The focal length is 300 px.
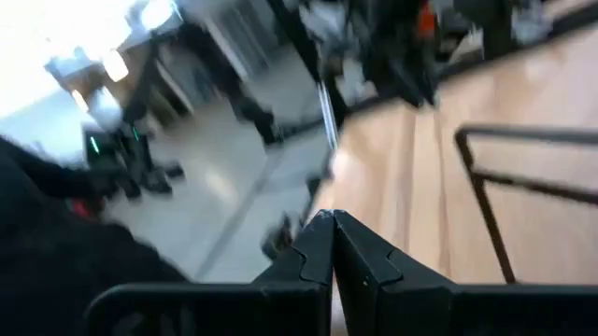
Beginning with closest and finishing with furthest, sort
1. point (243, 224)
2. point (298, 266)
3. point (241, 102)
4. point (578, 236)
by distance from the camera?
point (298, 266) → point (578, 236) → point (241, 102) → point (243, 224)

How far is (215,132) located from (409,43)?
5.039 metres

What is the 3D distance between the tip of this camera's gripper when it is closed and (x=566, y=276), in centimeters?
28.6

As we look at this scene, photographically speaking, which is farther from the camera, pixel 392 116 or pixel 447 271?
pixel 392 116

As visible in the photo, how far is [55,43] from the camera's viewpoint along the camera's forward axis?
323.4 cm

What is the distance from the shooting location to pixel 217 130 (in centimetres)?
509.9

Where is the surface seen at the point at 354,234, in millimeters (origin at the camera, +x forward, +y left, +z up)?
(83, -15, -18)

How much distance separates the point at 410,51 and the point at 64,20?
13.709 feet

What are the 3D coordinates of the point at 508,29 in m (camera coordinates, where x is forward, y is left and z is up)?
(0.583, -0.407, 0.276)

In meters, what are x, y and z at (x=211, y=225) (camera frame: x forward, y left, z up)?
(3.060, 0.904, -0.561)

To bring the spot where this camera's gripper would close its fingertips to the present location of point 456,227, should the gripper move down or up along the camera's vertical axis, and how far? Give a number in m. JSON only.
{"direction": "down", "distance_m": 0.052}

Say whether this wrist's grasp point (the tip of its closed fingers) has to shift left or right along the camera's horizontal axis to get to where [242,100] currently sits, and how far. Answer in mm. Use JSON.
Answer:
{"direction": "left", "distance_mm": 181}

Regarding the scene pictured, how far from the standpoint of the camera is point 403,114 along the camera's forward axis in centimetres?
68.9

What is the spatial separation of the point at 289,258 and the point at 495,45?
27.94 inches

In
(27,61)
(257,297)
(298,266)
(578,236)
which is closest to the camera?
(257,297)

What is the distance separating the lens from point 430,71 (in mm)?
339

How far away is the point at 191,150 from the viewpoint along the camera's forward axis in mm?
5068

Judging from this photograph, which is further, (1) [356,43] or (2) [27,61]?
(2) [27,61]

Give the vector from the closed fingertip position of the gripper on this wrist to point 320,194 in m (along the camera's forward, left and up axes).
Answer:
(0.506, -0.031, -0.031)

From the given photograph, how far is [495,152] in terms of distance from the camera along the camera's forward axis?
42.7 cm

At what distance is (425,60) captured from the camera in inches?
13.40

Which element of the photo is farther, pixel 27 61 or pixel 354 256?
pixel 27 61

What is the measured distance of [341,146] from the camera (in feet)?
2.423

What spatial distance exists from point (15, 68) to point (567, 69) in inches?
178.73

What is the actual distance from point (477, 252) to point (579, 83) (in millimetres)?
325

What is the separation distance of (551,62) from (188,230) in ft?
10.973

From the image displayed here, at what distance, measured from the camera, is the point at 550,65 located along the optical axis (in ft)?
1.666
